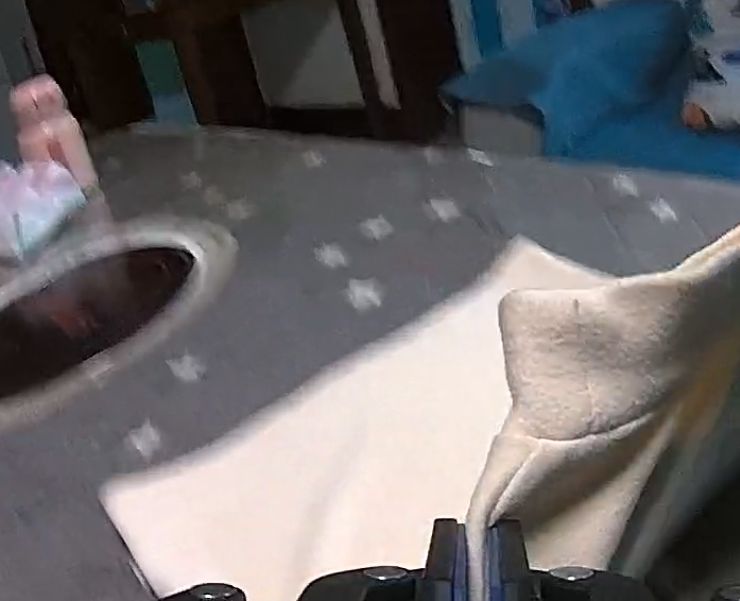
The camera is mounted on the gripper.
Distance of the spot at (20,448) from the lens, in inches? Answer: I'd estimate 18.0 in.
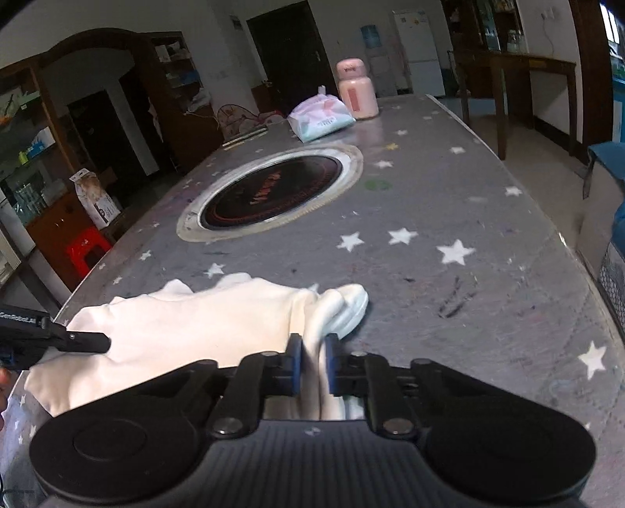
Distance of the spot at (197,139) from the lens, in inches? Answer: I'd estimate 134.0 in.
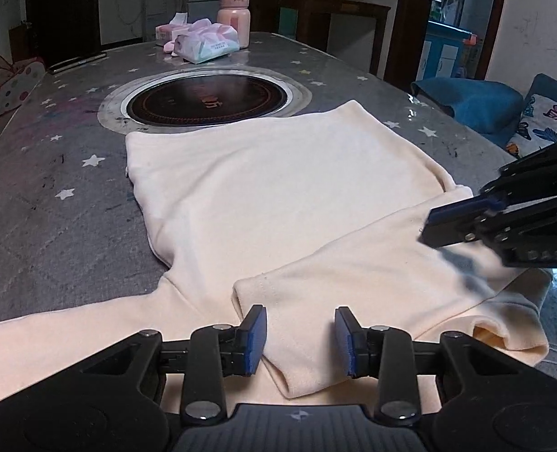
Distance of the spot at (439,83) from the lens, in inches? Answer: I'd estimate 45.8 in.
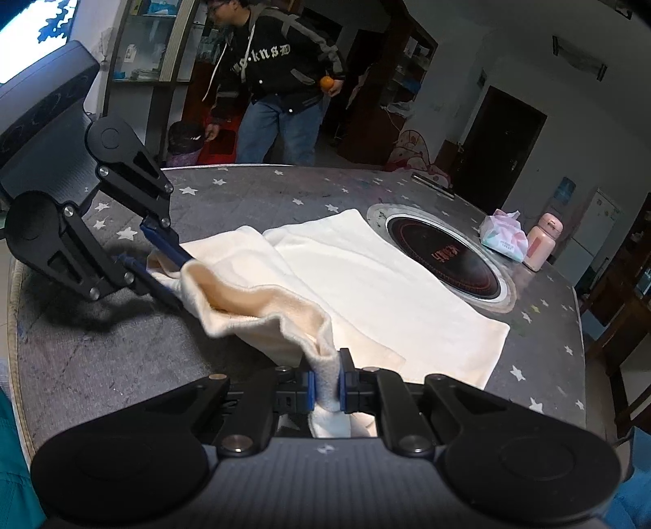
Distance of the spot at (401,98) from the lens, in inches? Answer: I'd estimate 141.1 in.
